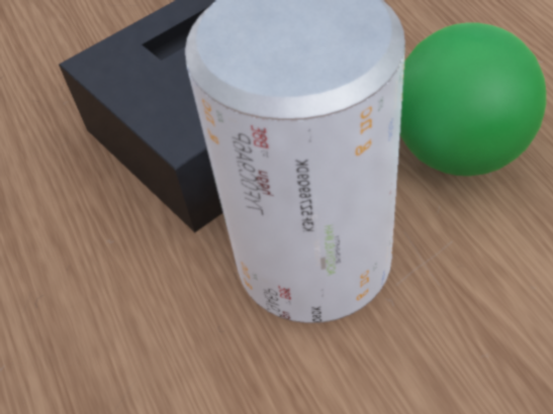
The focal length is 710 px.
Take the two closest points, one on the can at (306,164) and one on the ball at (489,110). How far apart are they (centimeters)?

2.6

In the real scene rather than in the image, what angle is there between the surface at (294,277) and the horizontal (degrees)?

90

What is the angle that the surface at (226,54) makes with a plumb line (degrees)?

90

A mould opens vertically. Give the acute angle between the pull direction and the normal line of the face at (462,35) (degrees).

11

